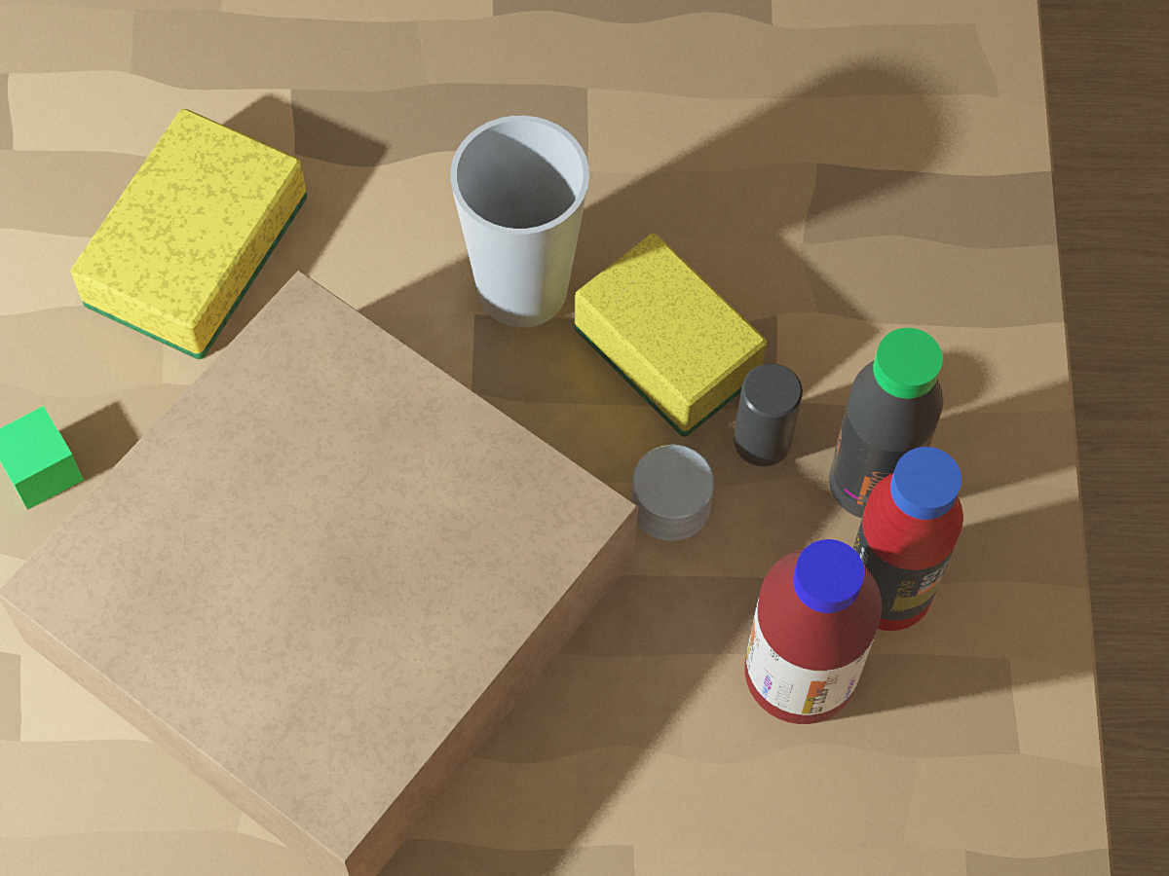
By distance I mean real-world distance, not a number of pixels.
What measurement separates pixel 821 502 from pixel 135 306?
36.4cm

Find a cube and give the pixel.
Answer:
(37, 457)

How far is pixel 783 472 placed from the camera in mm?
1178

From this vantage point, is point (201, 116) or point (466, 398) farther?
point (201, 116)

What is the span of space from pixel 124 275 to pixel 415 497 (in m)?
0.209

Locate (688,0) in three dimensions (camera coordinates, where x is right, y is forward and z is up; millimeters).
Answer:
(59, 1302, 247)

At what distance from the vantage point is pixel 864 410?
107.9 cm

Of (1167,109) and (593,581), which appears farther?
(1167,109)

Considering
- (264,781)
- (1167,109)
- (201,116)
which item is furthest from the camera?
(1167,109)

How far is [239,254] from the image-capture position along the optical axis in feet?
3.894

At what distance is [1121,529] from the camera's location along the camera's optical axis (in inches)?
79.25

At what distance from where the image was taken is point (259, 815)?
42.21 inches

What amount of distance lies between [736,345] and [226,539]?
0.902 ft

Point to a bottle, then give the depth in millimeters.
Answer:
(811,633), 1030 millimeters

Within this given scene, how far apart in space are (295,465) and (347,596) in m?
0.072

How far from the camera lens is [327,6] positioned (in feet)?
4.256

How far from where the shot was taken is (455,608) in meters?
1.072

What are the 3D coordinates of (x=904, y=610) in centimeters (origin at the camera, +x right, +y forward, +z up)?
(15.5, 111.7, -8.4)

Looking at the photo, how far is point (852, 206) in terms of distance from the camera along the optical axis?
1.246 metres
